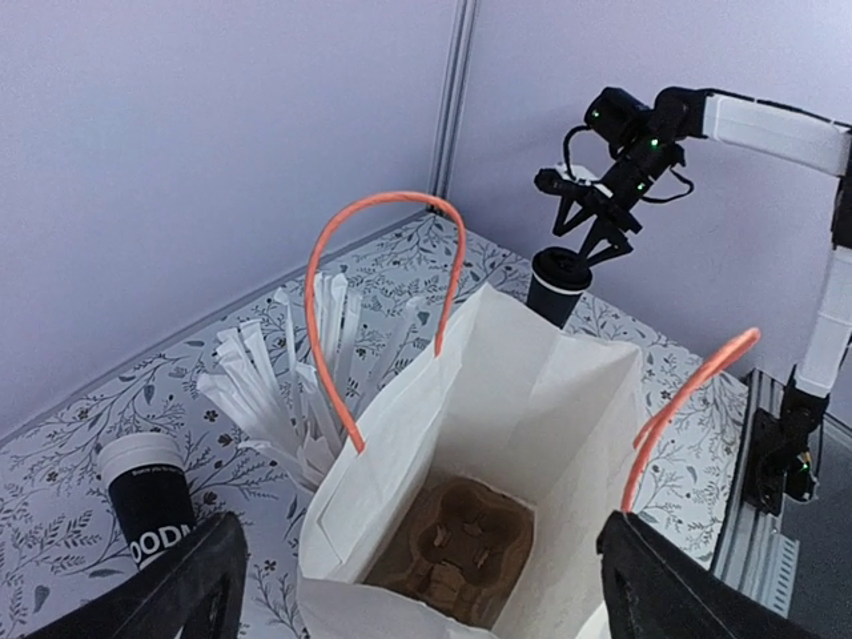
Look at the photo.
left or right of the gripper, the black-sleeved cup at pixel [140, 465]? Answer in a sentence. To reach the black-sleeved cup at pixel [140, 465], the hand has to go left.
how far do the fingers have to go forward to get to the black-sleeved cup at pixel [140, 465]
(in centimetres) Answer in a sentence. Moving straight along its axis, the tool tip reaches the level of the black-sleeved cup at pixel [140, 465] after 18.1 centimeters.
